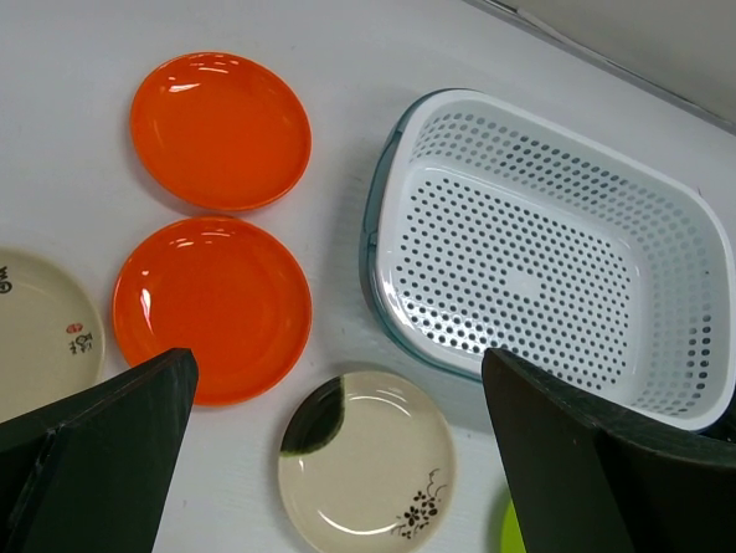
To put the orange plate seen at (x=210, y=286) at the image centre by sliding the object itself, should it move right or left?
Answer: Right
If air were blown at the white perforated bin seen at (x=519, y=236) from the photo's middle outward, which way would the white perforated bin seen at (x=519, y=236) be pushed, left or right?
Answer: Right
